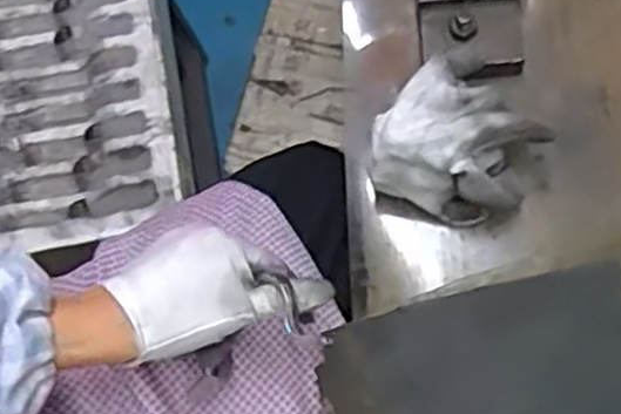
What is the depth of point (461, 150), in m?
0.443
